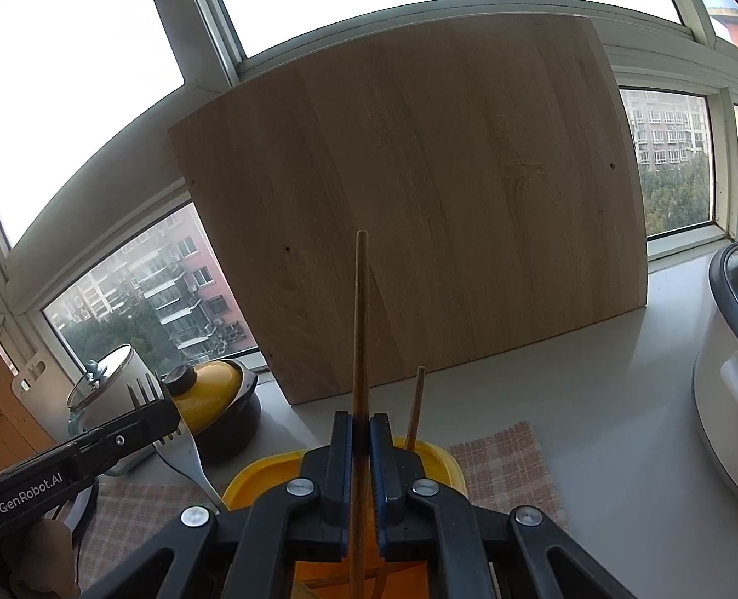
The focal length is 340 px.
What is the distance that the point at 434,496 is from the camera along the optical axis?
72 mm

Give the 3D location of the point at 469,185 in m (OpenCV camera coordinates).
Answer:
(0.109, -0.124, 0.339)

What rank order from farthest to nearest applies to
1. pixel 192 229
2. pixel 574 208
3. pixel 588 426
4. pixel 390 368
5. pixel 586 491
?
pixel 192 229 → pixel 390 368 → pixel 574 208 → pixel 588 426 → pixel 586 491

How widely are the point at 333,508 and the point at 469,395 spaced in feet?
1.09

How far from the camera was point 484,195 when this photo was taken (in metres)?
0.34

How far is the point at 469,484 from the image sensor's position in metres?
0.27

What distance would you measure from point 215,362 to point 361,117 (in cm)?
37.3

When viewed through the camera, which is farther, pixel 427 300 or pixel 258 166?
pixel 427 300

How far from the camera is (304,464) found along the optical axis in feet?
0.29

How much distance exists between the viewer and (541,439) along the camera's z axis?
0.921 feet

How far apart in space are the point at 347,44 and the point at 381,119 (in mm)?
99

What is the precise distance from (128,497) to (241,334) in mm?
354

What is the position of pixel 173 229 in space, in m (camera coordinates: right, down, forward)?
(-0.317, -0.122, 0.478)

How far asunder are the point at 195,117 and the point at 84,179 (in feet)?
0.80

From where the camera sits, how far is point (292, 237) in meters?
0.37

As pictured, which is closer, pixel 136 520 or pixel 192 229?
pixel 136 520

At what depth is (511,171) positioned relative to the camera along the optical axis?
33.0cm

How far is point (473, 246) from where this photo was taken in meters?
0.36

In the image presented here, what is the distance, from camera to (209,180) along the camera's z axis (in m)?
0.34

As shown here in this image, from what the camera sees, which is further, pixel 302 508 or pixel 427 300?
pixel 427 300

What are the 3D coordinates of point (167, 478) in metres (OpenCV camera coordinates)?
(-0.294, 0.256, 0.377)

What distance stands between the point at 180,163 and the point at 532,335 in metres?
0.49

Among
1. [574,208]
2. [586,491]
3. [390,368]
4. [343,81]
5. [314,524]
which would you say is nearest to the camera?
[314,524]
